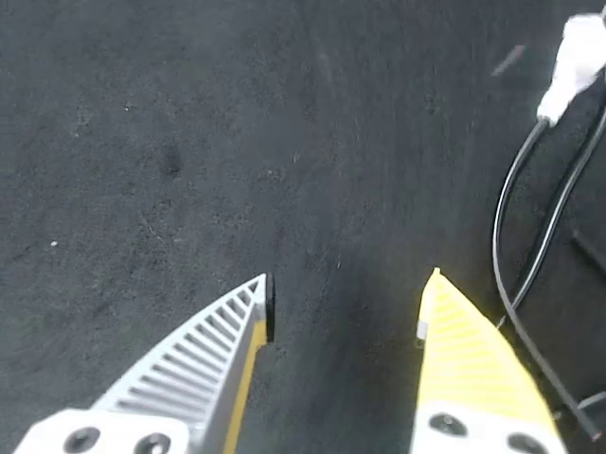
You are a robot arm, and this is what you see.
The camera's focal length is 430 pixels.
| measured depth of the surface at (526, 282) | 16.5 centimeters |
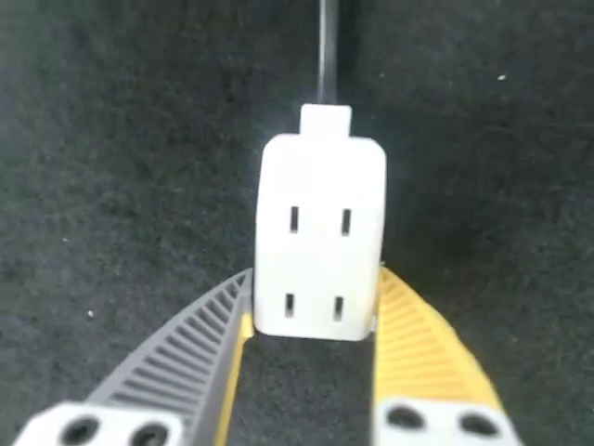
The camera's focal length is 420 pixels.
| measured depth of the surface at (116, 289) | 13.0 centimeters |
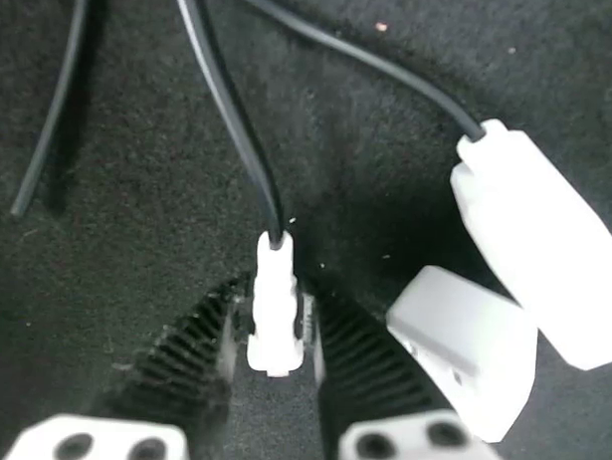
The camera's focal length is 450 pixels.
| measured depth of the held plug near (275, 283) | 10.9 centimeters |
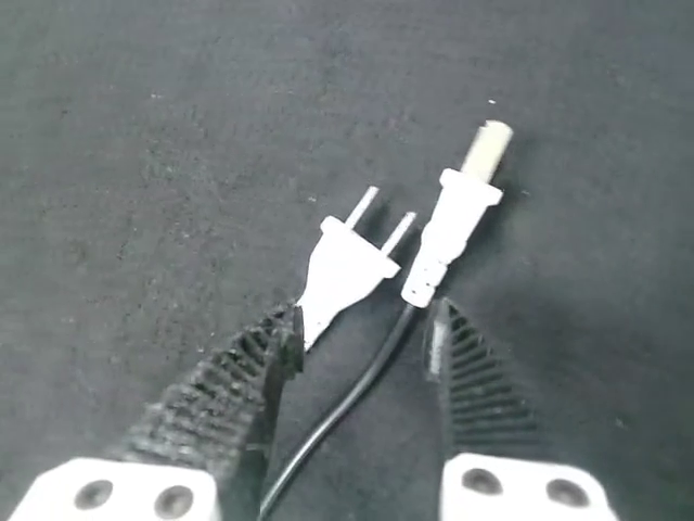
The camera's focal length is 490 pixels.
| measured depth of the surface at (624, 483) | 13.2 centimeters |
